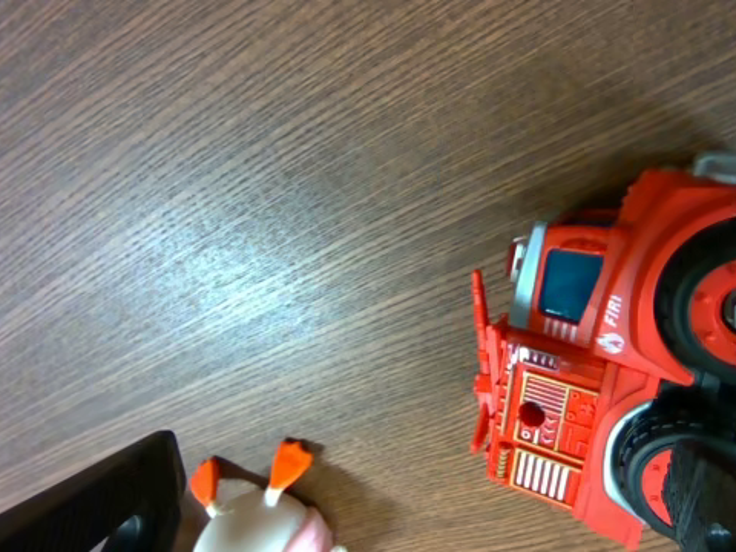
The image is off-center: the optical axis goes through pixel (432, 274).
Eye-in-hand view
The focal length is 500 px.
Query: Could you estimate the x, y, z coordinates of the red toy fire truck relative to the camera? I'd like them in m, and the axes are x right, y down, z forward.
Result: (0.051, 0.005, 0.099)
